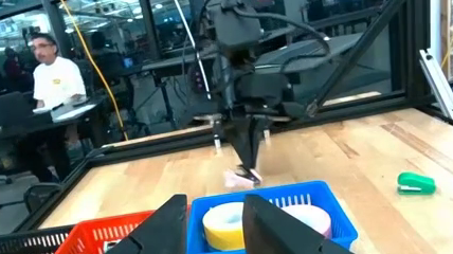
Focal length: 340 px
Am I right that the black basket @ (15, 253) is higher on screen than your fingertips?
No.
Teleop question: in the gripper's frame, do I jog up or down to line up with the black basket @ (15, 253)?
It's down.
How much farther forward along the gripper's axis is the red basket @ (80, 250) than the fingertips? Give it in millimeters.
Looks like 251 millimeters.
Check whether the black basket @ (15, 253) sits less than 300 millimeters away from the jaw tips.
No.
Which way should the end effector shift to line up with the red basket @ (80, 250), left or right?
Confirmed: left.
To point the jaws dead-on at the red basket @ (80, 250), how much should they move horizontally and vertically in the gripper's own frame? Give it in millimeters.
Shift 134 millimeters left and 201 millimeters down.
